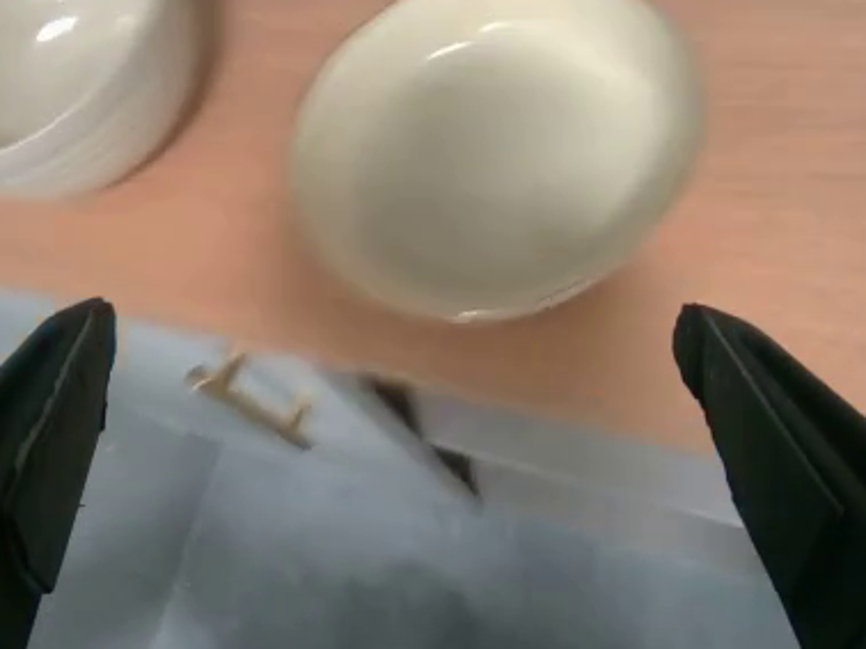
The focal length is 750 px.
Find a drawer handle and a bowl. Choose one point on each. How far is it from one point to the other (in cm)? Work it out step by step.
Drawer handle: at (289, 420), depth ≈ 48.0 cm
Bowl: at (502, 111), depth ≈ 29.4 cm
Offset in the image plane ≈ 17.2 cm
Depth offset = 48.0 − 29.4 = 18.6 cm
Straight-line distance = √(offset in the image plane² + depth offset²) = √(17.2² + 18.6²) = 25.3 cm
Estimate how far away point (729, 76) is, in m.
0.274
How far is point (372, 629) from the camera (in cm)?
100.4
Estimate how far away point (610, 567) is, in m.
0.930
